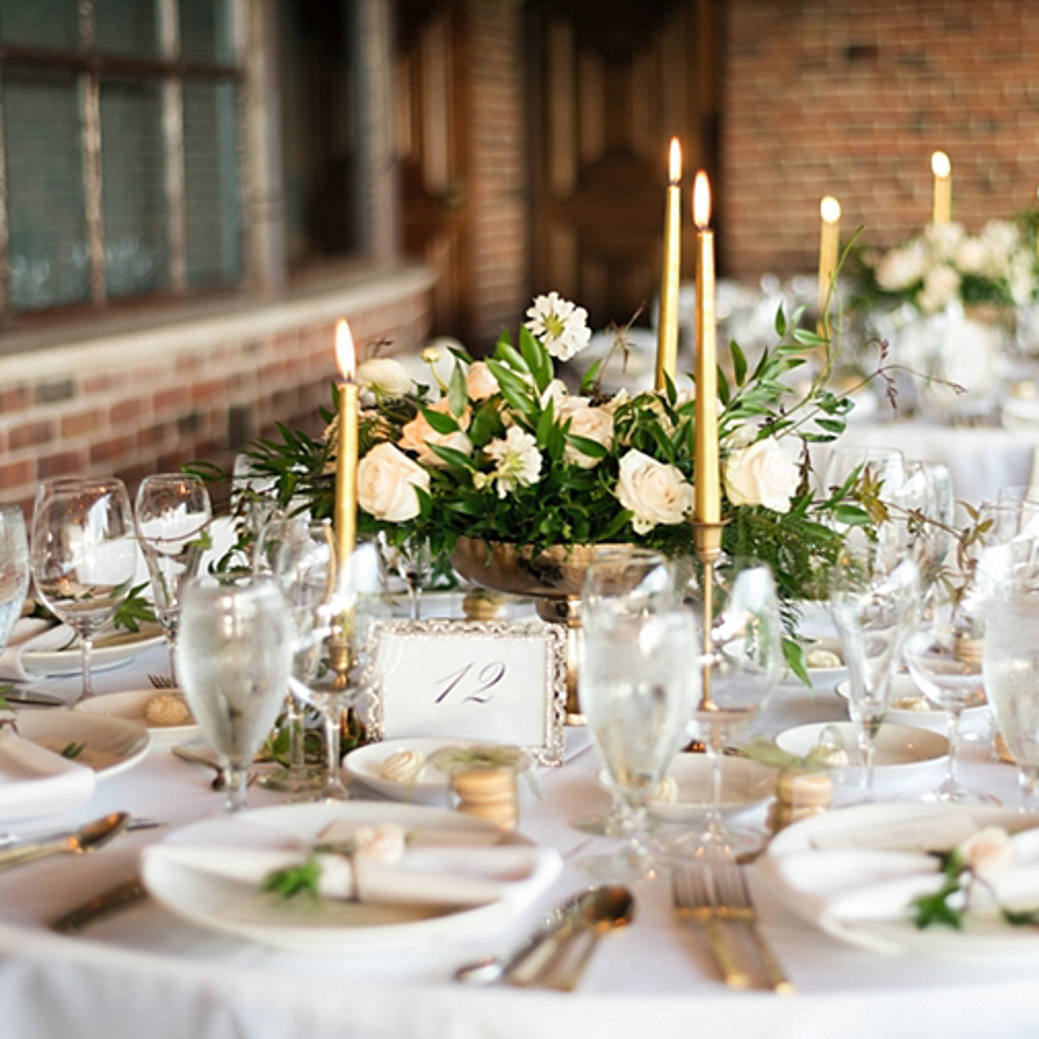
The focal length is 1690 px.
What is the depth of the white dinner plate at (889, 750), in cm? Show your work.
Endpoints: (777, 745), (949, 748)
Actual size ~ 16.1 cm
Size in the image = sqrt((949 - 777)**2 + (748 - 745)**2) = 172 px
Depth = focal length * actual size / size in the image = 1690 * 16.1 / 172 = 158.2 cm
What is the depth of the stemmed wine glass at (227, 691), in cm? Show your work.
Endpoints: (234, 577), (234, 809)
Actual size ~ 17.8 cm
Size in the image = 809 - 577 = 232 px
Depth = focal length * actual size / size in the image = 1690 * 17.8 / 232 = 129.7 cm
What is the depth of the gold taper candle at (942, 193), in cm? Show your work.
Endpoints: (940, 150), (942, 226)
Actual size ~ 14.7 cm
Size in the image = sqrt((942 - 940)**2 + (226 - 150)**2) = 76 px
Depth = focal length * actual size / size in the image = 1690 * 14.7 / 76 = 326.9 cm
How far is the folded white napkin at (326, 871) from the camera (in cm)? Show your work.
Endpoints: (154, 845), (540, 876)
Actual size ~ 27.7 cm
Size in the image = sqrt((540 - 154)**2 + (876 - 845)**2) = 387 px
Depth = focal length * actual size / size in the image = 1690 * 27.7 / 387 = 121.0 cm
